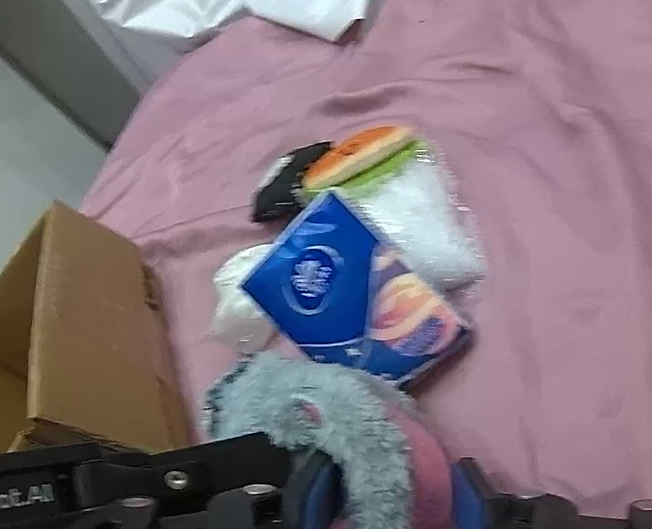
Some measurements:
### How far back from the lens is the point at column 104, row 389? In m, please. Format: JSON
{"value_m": 0.235}

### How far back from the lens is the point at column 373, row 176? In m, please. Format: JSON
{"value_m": 0.252}

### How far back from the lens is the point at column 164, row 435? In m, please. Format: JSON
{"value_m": 0.244}

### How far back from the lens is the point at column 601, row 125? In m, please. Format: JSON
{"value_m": 0.209}

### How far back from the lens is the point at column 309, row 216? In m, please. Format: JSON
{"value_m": 0.199}

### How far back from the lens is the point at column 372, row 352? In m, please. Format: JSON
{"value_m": 0.194}

